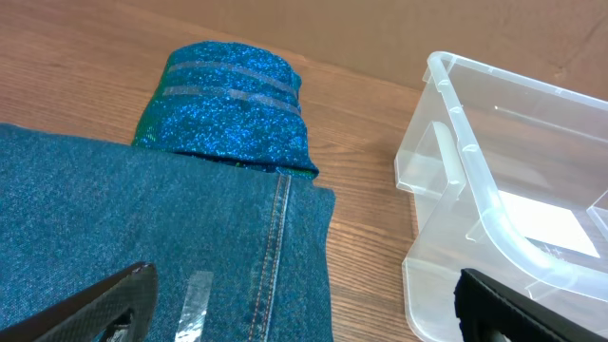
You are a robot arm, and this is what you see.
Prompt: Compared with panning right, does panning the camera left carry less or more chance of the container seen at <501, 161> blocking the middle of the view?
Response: Less.

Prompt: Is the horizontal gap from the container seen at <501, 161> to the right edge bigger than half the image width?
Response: No.

